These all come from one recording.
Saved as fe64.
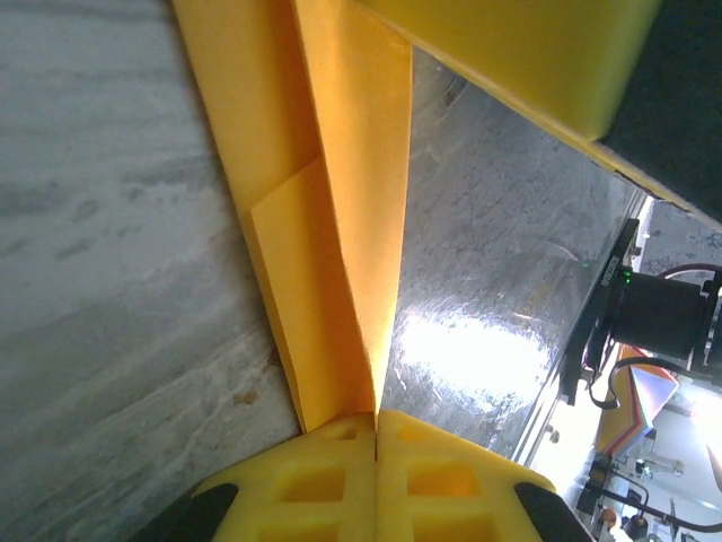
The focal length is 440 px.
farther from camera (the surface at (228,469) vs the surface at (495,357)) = The surface at (495,357)
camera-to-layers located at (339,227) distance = 0.072 meters
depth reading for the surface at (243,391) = 0.068 meters
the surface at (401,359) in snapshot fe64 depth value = 0.108 meters
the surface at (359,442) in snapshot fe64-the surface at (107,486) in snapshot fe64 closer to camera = The surface at (107,486) in snapshot fe64
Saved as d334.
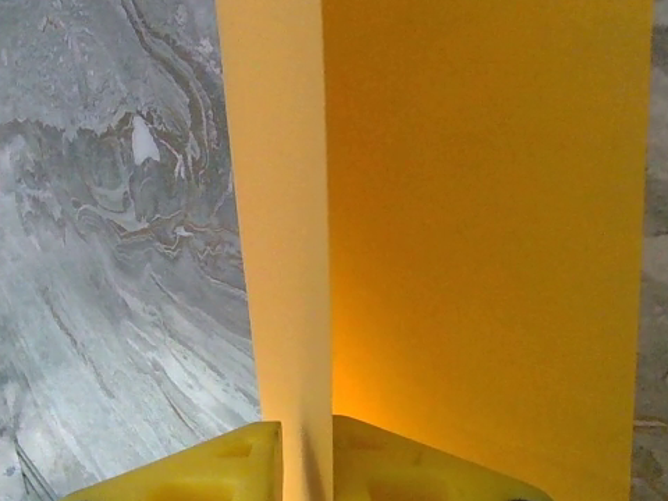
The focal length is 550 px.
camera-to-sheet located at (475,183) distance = 0.097 meters
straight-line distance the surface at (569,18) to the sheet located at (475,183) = 0.029 meters
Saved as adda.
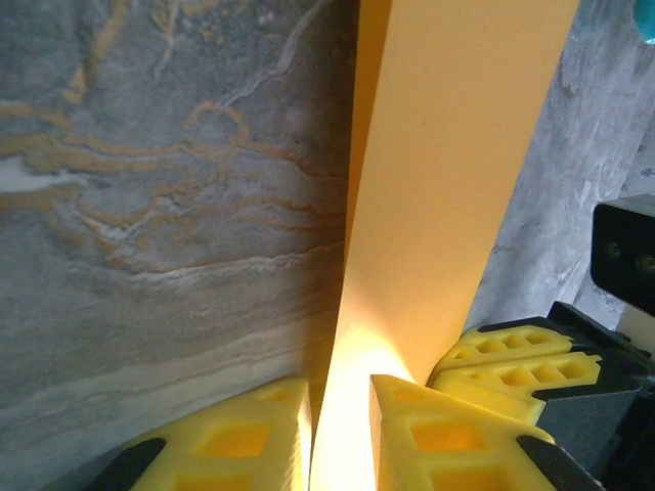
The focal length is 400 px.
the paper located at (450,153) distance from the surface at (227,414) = 0.082 meters
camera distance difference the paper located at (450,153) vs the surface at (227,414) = 0.034 meters
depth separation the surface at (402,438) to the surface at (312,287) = 0.022 meters
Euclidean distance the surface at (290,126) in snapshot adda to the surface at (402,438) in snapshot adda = 0.053 meters
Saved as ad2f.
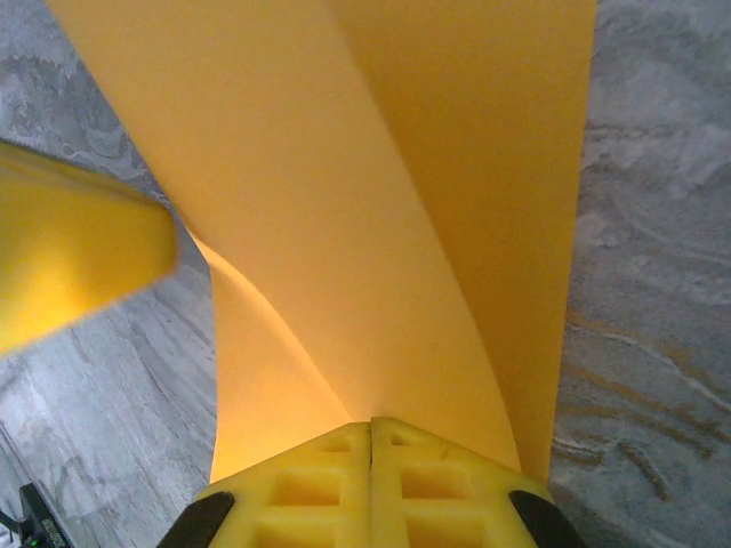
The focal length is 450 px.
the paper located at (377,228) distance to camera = 0.083 meters
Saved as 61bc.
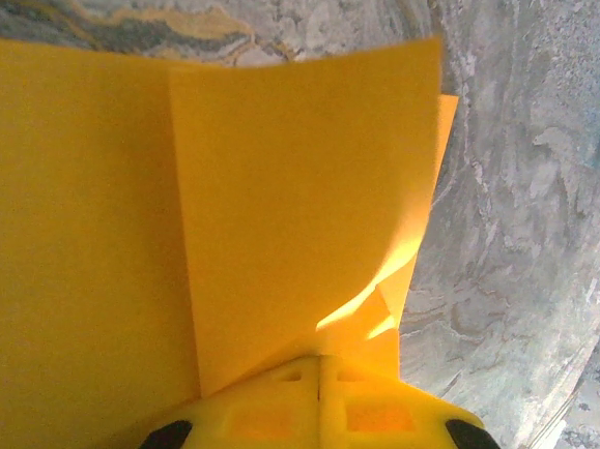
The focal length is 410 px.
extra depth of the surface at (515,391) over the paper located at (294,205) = 0.199 meters
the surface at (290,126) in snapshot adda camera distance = 0.065 meters
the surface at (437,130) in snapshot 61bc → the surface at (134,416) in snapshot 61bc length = 0.078 meters
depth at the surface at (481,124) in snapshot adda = 0.112 meters
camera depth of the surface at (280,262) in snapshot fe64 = 0.066 meters
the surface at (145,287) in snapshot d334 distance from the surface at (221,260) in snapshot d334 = 0.069 meters
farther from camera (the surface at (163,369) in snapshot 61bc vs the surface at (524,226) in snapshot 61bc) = The surface at (524,226) in snapshot 61bc
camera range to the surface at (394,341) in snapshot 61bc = 0.109 meters
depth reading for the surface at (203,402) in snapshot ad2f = 0.150 meters
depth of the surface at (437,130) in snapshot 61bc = 0.086 meters
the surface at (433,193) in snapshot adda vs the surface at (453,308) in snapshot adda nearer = The surface at (433,193) in snapshot adda
